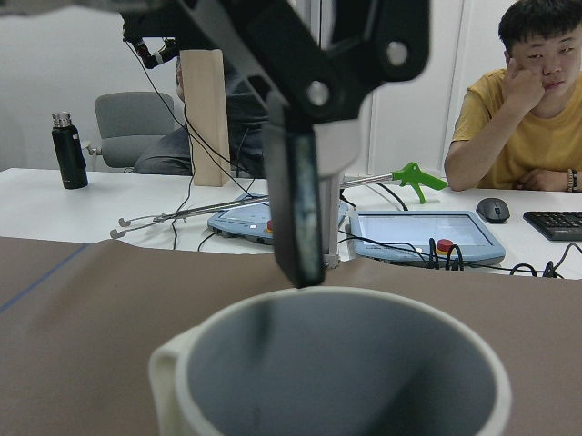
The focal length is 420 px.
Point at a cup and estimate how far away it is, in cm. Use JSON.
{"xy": [318, 361], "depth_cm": 15.0}
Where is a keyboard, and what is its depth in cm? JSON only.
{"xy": [558, 226], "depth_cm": 97.0}
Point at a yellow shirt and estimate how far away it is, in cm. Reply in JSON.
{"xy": [542, 143], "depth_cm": 124.4}
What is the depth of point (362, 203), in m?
1.15
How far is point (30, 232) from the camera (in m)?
1.01
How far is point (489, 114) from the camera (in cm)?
124.6
